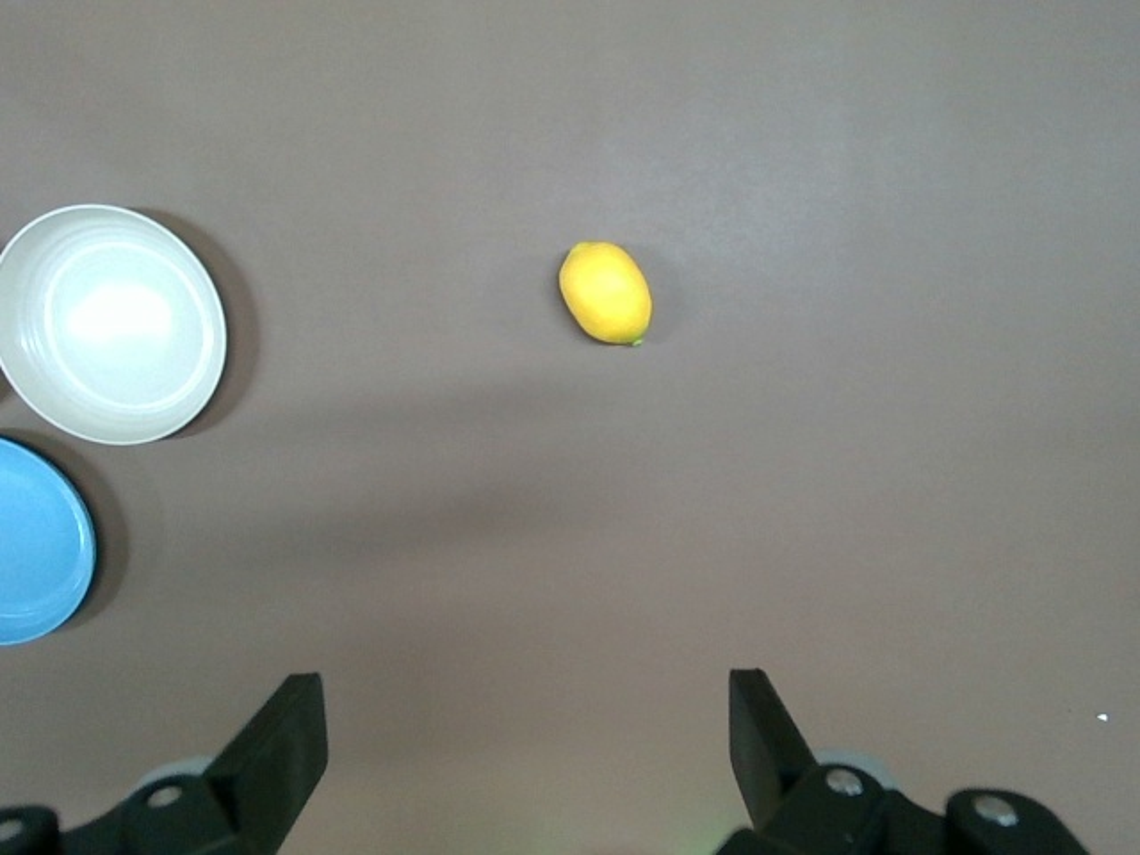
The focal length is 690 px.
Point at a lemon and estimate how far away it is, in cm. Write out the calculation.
Location: (602, 284)
Edges: (605, 243), (605, 342)
Size in pixels = 342 - 243 = 99 px
Physical size: about 7.6 cm
Distance from the camera = focal length * physical size / size in pixels = 690 * 7.6 / 99 = 53.0 cm
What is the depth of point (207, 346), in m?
0.576
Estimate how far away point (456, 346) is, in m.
0.581
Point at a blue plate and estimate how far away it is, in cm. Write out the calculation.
Location: (45, 521)
Edges: (48, 462), (48, 633)
Size in pixels = 633 - 462 = 171 px
Physical size: about 15.2 cm
Distance from the camera = focal length * physical size / size in pixels = 690 * 15.2 / 171 = 61.3 cm
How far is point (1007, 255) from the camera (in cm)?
55.5
